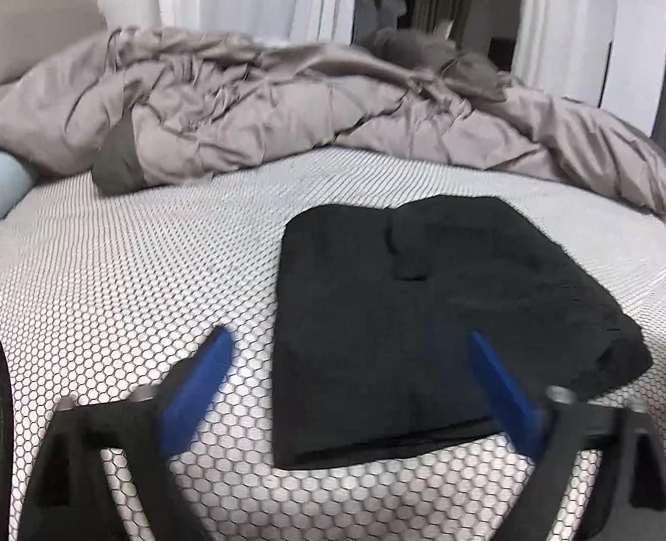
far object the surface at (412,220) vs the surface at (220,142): surface at (220,142)
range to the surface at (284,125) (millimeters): 501
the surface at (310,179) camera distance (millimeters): 464
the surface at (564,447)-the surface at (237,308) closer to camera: surface at (564,447)
